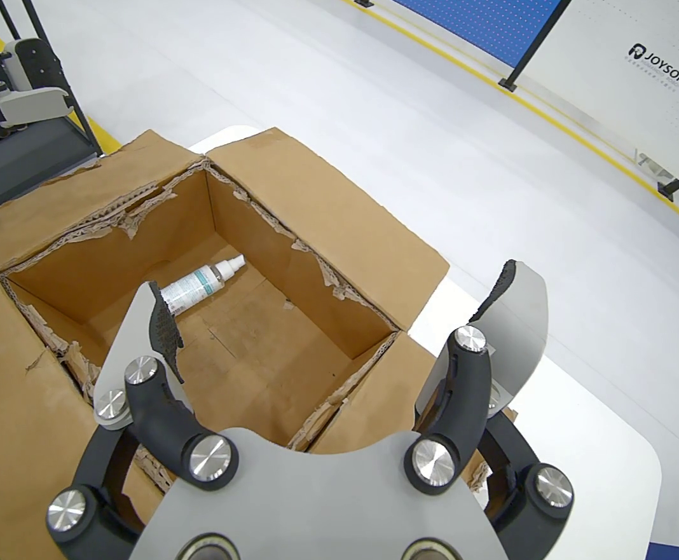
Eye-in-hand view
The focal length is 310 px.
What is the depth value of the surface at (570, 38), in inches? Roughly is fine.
74 in
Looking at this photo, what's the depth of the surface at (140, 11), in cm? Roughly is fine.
171 cm
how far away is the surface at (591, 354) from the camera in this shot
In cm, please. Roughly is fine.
139 cm
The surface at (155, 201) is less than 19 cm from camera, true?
no
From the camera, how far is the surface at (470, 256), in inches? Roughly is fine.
57 in
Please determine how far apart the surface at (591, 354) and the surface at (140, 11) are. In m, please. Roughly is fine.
3.21 m
